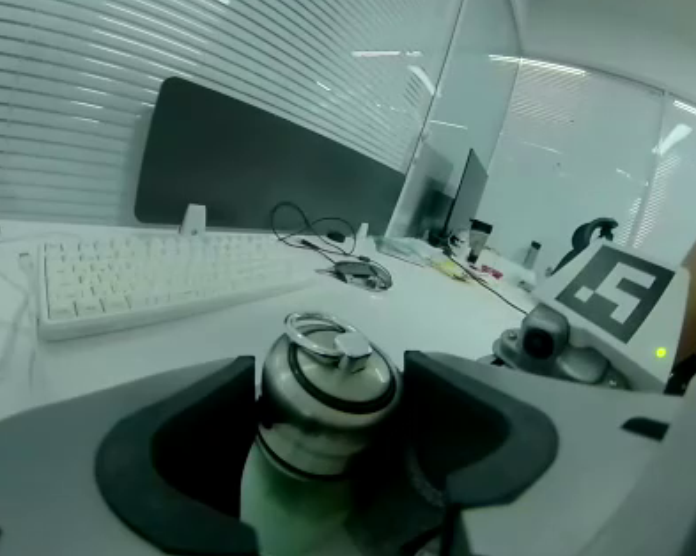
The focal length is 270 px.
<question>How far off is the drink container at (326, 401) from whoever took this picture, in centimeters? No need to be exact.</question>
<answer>It's about 8 cm away.</answer>
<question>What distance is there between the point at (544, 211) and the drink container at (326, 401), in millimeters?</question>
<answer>About 2294 mm apart.</answer>
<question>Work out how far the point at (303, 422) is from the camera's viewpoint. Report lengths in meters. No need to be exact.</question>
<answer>I'd estimate 0.08 m.</answer>
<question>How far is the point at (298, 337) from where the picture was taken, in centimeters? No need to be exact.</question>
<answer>10 cm, roughly.</answer>
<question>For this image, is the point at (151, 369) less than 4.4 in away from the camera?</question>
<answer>No</answer>
